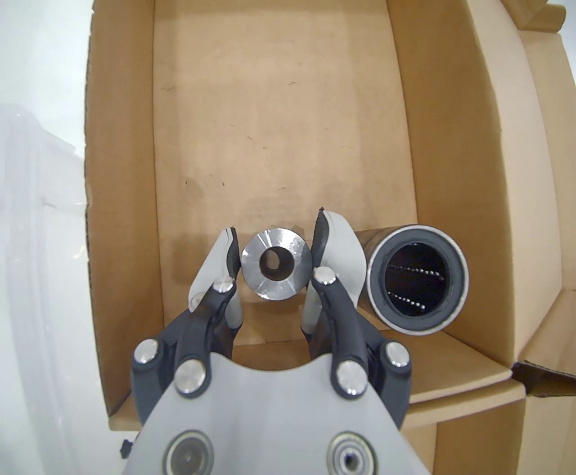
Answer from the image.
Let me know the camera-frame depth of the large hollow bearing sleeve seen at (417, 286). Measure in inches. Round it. Depth: 5 inches.
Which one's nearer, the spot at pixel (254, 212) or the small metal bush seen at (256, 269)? Should be the small metal bush seen at (256, 269).
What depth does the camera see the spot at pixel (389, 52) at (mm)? 173 millimeters.
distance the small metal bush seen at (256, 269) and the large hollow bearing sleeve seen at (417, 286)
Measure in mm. It comes to 89 millimeters.
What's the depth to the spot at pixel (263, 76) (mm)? I'd estimate 167 millimeters.
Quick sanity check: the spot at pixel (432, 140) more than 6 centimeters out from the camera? Yes
